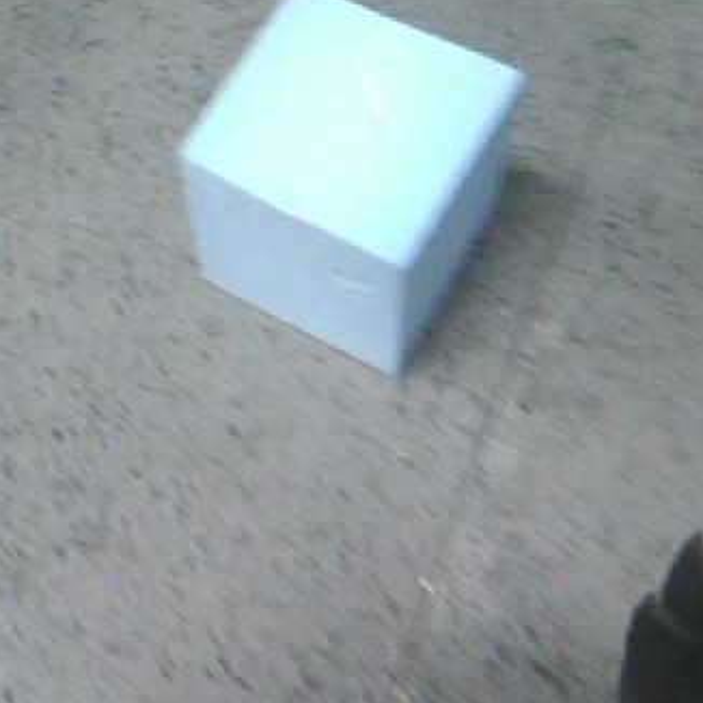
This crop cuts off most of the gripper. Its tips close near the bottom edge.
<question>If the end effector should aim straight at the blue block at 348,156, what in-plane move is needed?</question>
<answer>right: 2.0 cm, then up: 4.2 cm</answer>
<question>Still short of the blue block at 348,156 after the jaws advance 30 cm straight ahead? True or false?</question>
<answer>false</answer>
